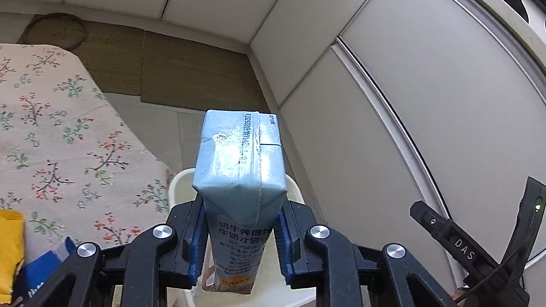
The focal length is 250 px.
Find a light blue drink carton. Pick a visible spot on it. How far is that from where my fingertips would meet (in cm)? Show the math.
Where the fingertips would meet: pixel (242, 188), depth ≈ 13.1 cm
Light blue drink carton: pixel (239, 168), depth ≈ 8.4 cm
Ahead = object depth − fingertip depth = 8.4 − 13.1 = -4.7 cm
Right of the fingertips ≈ -0.1 cm
Down from the fingertips ≈ -1.9 cm
Straight-line distance = √(ahead² + right² + down²) = √((-4.7)² + (-0.1)² + (-1.9)²) = 5.1 cm
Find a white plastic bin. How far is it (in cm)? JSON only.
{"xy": [271, 298], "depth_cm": 38.2}
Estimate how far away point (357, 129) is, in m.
0.589
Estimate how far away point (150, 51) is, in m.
0.880
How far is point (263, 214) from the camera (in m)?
0.085
